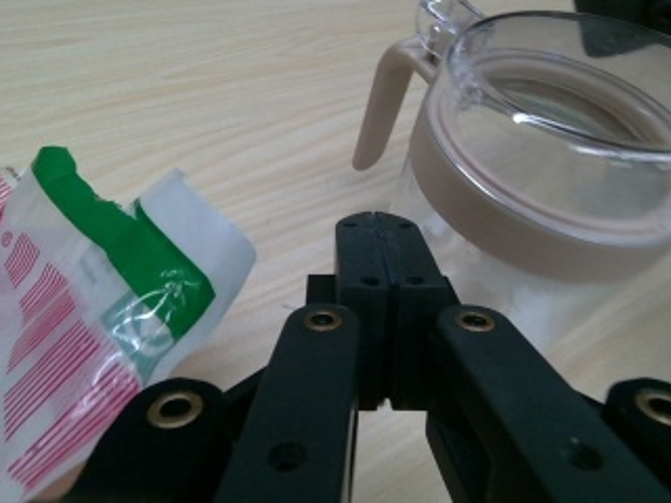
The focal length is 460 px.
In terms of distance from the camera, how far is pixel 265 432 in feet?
0.17

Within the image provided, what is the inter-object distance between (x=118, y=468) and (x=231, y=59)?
27.5 centimetres

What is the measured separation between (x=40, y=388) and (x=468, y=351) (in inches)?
3.01

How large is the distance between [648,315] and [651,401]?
0.18 meters

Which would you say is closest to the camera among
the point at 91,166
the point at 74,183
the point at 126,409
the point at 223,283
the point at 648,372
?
the point at 126,409

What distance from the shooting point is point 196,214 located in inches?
3.50

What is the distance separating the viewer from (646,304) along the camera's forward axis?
0.21 m

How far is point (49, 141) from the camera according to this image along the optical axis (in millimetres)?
223

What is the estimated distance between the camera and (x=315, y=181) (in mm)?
228

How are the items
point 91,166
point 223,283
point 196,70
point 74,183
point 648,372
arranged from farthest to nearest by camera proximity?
point 196,70, point 91,166, point 648,372, point 74,183, point 223,283

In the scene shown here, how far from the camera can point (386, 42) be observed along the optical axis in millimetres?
316

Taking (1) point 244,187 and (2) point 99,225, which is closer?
(2) point 99,225

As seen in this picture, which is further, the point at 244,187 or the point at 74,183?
the point at 244,187

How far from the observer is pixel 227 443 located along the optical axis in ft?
0.20

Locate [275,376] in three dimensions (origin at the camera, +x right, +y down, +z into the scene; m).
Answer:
(-0.008, 0.017, 0.062)

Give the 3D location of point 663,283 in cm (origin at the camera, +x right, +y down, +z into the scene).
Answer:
(15.8, 1.6, 21.5)

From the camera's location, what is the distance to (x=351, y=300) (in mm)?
83

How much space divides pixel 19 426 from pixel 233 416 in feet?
0.15

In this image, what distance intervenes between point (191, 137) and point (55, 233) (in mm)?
147

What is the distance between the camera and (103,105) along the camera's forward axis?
0.24 m

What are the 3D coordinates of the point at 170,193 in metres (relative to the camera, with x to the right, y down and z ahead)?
(-0.034, -0.012, 0.094)

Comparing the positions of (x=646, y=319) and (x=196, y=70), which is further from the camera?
(x=196, y=70)

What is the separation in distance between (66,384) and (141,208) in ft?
0.12
